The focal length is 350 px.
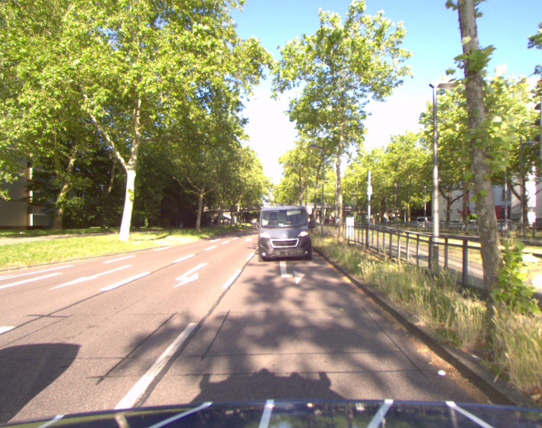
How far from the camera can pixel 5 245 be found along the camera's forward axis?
17.3 m

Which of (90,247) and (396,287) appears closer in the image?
(396,287)

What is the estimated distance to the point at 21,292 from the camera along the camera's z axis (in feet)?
29.7

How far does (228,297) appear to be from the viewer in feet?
25.8

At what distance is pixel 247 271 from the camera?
11771mm

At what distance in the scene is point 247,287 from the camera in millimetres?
8950

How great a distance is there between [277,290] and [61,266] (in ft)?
34.5

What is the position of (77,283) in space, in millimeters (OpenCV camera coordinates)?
(-5755, 2059, 10268)

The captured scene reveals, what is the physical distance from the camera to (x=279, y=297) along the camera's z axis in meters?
7.75

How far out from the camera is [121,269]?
516 inches

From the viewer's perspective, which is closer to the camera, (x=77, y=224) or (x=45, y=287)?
(x=45, y=287)

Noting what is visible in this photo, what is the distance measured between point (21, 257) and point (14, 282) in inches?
181

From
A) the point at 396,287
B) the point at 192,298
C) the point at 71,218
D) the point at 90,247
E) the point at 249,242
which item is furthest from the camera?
the point at 71,218

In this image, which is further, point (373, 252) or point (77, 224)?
point (77, 224)

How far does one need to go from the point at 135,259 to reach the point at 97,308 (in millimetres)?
9889

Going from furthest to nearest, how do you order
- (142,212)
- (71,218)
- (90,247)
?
(142,212), (71,218), (90,247)

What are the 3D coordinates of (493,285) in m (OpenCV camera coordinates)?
(2.60, 0.84, 4.11)

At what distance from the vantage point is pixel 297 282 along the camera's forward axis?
30.6 feet

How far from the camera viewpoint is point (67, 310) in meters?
7.09

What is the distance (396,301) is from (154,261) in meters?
11.9

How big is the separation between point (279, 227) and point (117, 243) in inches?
492

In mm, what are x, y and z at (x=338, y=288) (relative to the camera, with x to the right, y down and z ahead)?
(1585, 1788, 8383)

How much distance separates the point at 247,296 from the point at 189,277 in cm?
376
